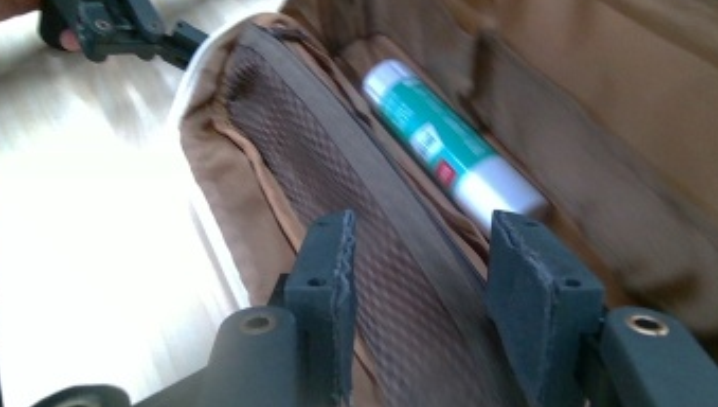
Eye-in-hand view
For this image, determine the depth of the glue stick located at 447,145. 7.1 in
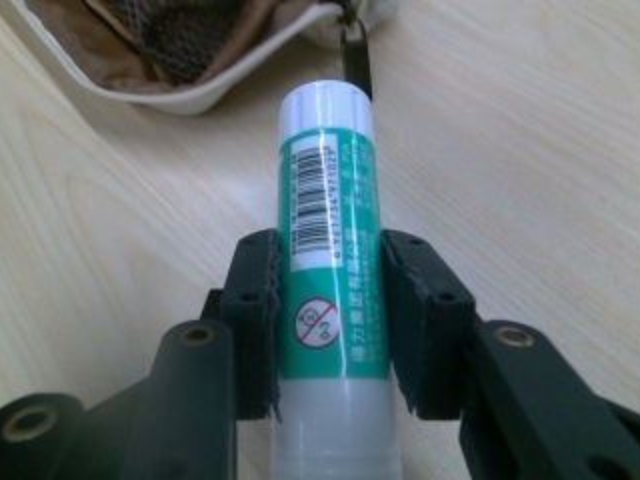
For this image, determine the depth of the green-and-white glue stick located at 331,241. 3.6 in
